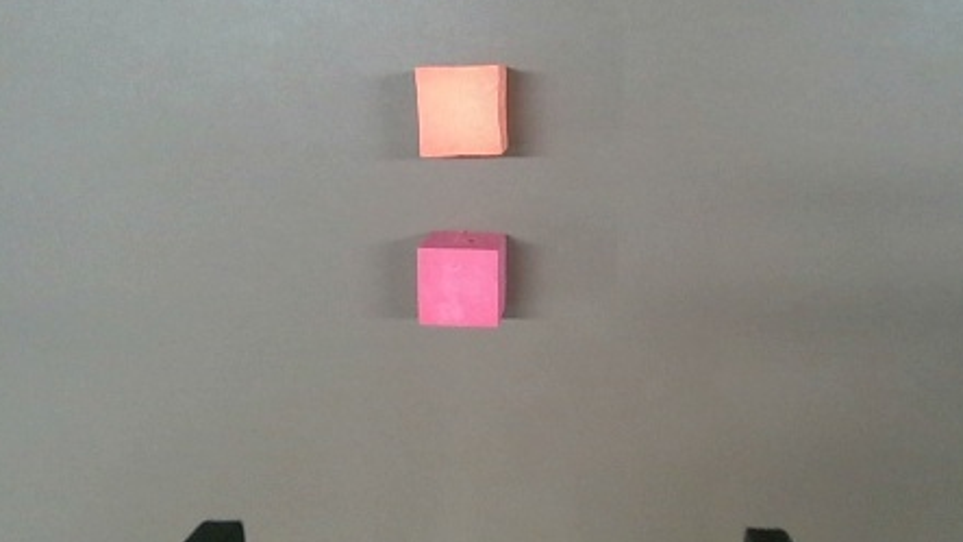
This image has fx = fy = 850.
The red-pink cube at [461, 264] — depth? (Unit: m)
The camera is 0.615 metres from the red-pink cube at [461, 264].

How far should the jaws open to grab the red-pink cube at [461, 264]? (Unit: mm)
I'd put it at 64 millimetres.

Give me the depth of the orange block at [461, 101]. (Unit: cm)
About 58.4 centimetres from the camera.

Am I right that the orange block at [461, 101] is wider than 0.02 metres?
Yep.

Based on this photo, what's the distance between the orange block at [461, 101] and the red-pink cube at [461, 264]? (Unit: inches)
I'd say 4.6 inches.

